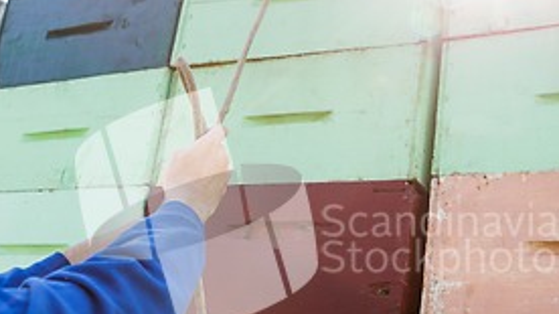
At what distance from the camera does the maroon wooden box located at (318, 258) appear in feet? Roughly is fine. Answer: 5 feet.
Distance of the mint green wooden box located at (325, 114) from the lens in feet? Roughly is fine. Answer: 6 feet.
